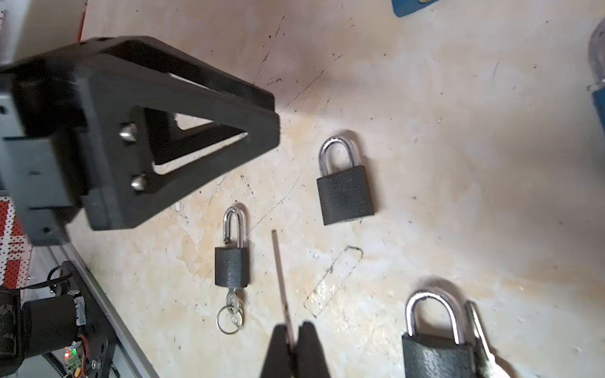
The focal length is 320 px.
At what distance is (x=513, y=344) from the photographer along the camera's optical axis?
6.01 inches

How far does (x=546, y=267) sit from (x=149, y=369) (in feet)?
1.180

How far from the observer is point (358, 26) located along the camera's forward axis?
0.203m

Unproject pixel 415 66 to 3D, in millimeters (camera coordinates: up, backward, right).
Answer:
(65, -180, 63)

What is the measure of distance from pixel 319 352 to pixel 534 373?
11.9 cm

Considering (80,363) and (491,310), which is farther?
(80,363)

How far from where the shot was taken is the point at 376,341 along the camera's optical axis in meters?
0.192

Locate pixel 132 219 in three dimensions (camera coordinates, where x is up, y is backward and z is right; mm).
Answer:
(-12, -138, -74)

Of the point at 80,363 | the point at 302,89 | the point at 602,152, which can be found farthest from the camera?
the point at 80,363

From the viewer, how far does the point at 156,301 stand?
33.9 centimetres

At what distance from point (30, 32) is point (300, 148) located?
157 mm

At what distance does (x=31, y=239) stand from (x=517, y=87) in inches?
8.53

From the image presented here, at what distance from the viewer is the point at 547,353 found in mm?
145

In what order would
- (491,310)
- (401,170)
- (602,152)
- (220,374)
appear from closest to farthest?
(602,152), (491,310), (401,170), (220,374)

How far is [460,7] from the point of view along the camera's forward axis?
167mm

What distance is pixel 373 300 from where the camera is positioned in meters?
0.193

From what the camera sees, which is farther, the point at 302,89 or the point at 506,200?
the point at 302,89

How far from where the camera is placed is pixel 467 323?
0.163 metres

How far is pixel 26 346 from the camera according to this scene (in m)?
0.370

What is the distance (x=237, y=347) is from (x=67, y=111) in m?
0.207

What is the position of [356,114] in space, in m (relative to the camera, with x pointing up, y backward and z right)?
(0.045, -0.203, 0.034)

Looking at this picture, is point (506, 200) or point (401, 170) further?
point (401, 170)

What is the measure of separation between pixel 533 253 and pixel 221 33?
0.281 metres
